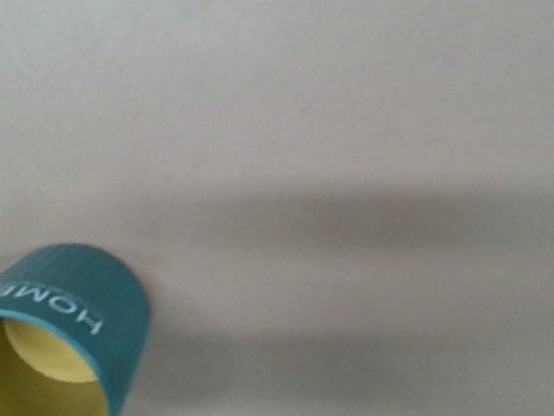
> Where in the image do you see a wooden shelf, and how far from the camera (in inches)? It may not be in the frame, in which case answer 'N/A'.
N/A
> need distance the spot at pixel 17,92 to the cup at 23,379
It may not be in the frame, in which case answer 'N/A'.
approximately 5.4 inches
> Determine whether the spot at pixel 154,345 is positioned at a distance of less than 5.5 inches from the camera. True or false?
false
